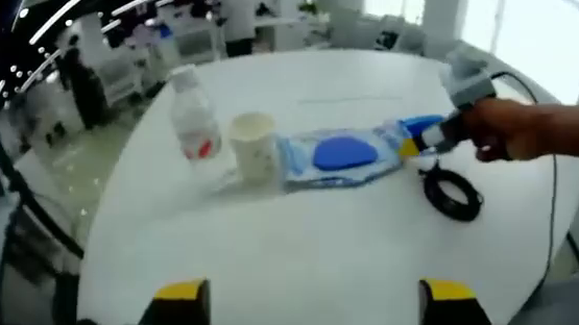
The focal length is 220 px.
hey which is further back, the bottle or the paper cup
Answer:
That would be the paper cup.
Find the true width of the paper cup. Use m.
Answer:
0.052 m
What is the real-world size of the paper cup at its longest, in m?
Answer:
Somewhere around 0.100 m.
In three-dimensional space, how far apart are the paper cup at (252, 129) and the bottle at (194, 124), in m?
Answer:
They're about 0.079 m apart.
